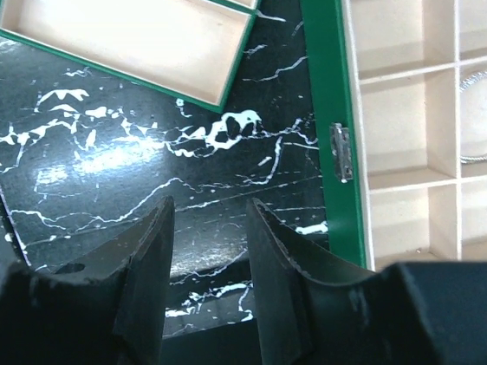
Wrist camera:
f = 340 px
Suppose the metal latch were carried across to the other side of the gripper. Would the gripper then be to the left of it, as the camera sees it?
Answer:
No
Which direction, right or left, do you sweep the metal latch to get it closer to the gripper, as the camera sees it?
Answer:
Left
